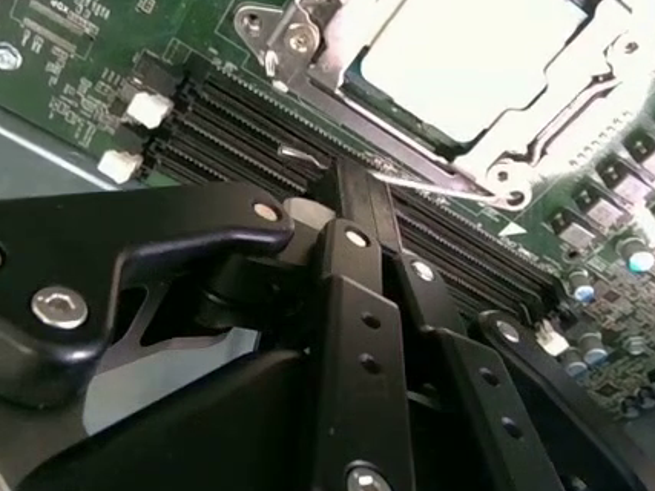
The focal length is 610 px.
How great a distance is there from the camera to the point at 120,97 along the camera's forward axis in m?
0.171

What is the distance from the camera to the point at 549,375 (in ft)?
0.363

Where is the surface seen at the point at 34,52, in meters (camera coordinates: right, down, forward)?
(-0.081, -0.053, 0.164)

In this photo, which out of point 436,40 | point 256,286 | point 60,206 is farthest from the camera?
point 436,40

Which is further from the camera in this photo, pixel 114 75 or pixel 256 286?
pixel 114 75

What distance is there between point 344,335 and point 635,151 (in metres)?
0.132

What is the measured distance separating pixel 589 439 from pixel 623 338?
0.144 m

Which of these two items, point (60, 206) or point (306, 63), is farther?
point (306, 63)

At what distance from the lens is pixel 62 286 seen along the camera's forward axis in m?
0.073

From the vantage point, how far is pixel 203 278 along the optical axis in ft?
0.347

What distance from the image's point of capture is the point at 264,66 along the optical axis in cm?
16.4

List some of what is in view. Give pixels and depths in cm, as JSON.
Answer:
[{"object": "cpu", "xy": [467, 26], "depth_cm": 14.9}]

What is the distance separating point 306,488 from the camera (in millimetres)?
62

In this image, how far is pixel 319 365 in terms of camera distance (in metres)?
0.080

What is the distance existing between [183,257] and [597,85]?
0.404 ft

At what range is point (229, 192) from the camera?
0.112 meters

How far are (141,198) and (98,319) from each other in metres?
0.030

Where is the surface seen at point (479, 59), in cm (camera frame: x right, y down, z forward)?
(3.8, -4.7, 15.5)
